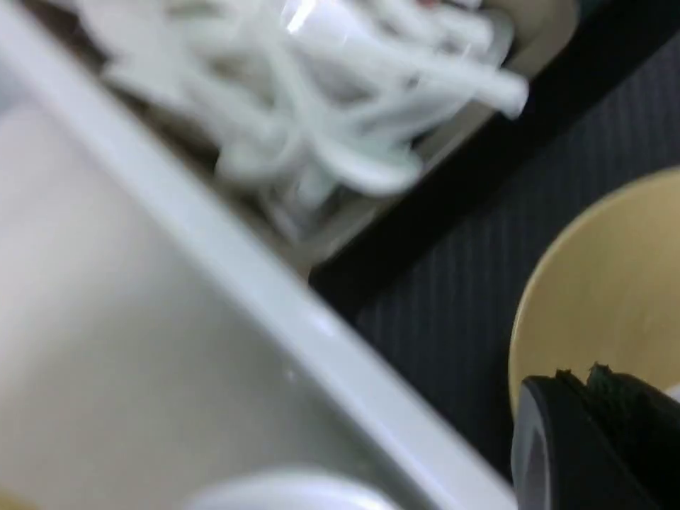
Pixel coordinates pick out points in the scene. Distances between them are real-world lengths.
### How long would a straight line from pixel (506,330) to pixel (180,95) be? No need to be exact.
approx. 229 millimeters

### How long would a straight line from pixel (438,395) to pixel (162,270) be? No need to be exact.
approx. 183 millimeters

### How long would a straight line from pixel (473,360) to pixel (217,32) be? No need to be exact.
approx. 240 millimeters

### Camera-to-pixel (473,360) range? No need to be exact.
approx. 364 millimeters

